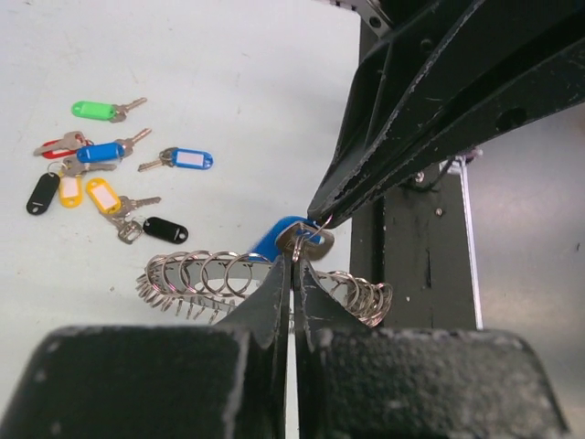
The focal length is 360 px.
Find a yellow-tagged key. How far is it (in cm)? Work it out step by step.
Pixel: (102, 194)
Edge pixels: (94, 203), (112, 189)
Apparent span = √((112 − 94)² + (203 − 189)²) = 23 px
Physical span ≈ 2.4 cm
Depth = focal length × physical span ÷ apparent span = 360 × 2.4 ÷ 23 = 37.6 cm
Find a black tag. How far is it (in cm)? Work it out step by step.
Pixel: (46, 189)
Edge pixels: (32, 214), (53, 174)
Apparent span = √((53 − 32)² + (214 − 174)²) = 45 px
Physical span ≈ 4.7 cm
Depth = focal length × physical span ÷ apparent span = 360 × 4.7 ÷ 45 = 37.6 cm
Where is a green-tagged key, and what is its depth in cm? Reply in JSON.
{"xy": [84, 109], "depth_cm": 42.2}
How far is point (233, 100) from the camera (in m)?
0.48
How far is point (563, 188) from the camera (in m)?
0.54
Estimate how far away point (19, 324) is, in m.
0.33
